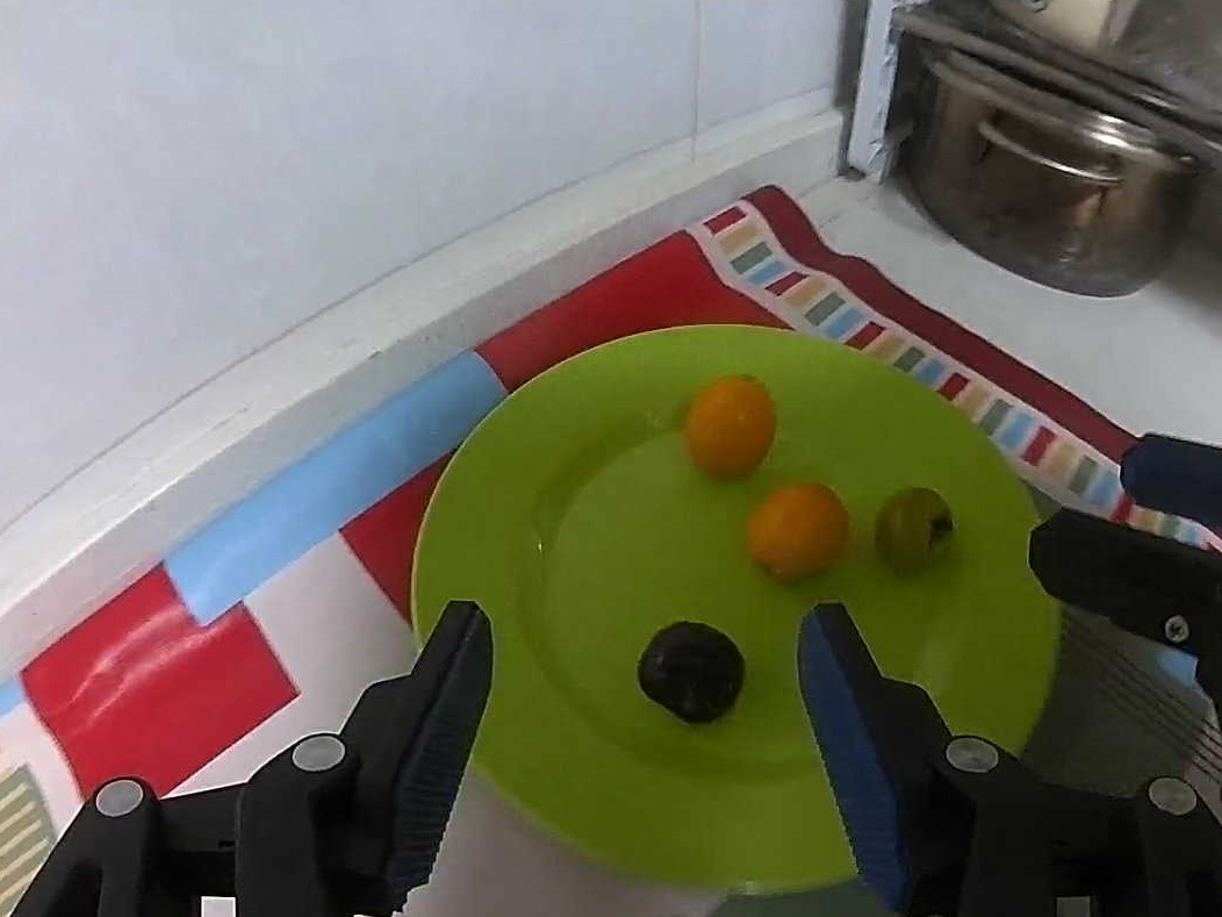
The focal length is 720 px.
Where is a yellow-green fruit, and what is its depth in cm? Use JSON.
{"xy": [914, 529], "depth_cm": 22.8}
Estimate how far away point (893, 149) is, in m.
0.429
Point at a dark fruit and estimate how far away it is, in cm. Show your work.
Location: (689, 670)
Edge pixels: (666, 712), (719, 631)
Size in pixels = √((719 - 666)² + (712 - 631)²) = 97 px
Actual size ≈ 2.8 cm
Depth = focal length · actual size / size in pixels = 720 · 2.8 / 97 = 20.8 cm
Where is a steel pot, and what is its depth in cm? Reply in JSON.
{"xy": [1047, 193], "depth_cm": 32.6}
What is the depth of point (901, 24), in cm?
34.1
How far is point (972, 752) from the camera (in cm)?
7.5
